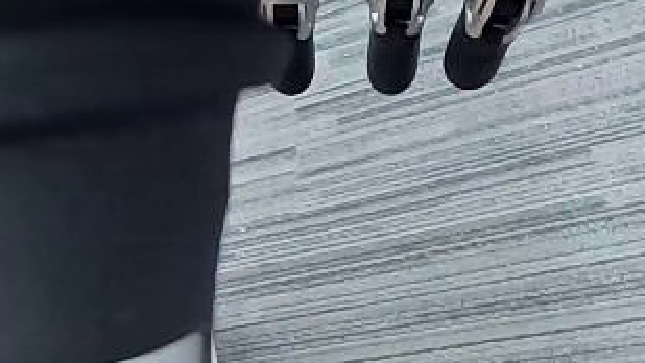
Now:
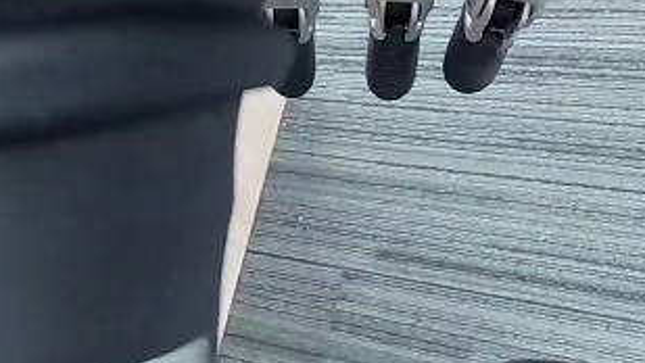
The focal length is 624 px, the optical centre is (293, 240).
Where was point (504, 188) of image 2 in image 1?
[428, 361]
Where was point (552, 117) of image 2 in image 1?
[448, 287]
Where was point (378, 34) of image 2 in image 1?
on the gripper
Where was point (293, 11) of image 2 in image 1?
on the gripper
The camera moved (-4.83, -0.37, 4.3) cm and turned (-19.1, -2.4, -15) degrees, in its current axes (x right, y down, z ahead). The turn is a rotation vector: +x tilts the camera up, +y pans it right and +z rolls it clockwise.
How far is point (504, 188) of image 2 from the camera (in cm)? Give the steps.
In image 1: (428, 361)
Lens distortion: small
Without the rotation = (428, 361) rotated by (19.1, 2.4, 15) degrees = (444, 188)
Shift in x = 444 - 504 = -60 px
Pixels from centre = 444 - 293 = 151 px
Depth = (focal length * move right - pixels from centre * move ahead) / shift = (624 * (-4.83) - 151 * 4.3) / (-60) = (-3013.92 - 649.3) / (-60) = -3663.22 / (-60) = 61.1 cm
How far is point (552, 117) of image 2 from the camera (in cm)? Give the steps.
In image 1: (448, 287)
Lens distortion: small
Without the rotation = (448, 287) rotated by (19.1, 2.4, 15) degrees = (489, 121)
Shift in x = 489 - 552 = -63 px
Pixels from centre = 489 - 293 = 196 px
Depth = (focal length * move right - pixels from centre * move ahead) / shift = (624 * (-4.83) - 196 * 4.3) / (-63) = (-3013.92 - 842.8) / (-63) = -3856.72 / (-63) = 61.2 cm
